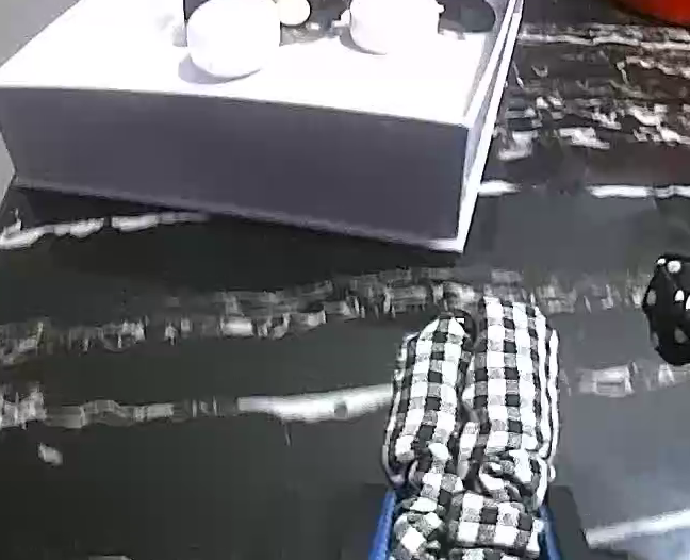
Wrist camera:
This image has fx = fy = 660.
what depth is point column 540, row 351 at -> 12.9 centimeters.
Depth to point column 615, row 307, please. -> 23.2 centimeters.
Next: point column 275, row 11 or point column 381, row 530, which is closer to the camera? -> Point column 381, row 530.
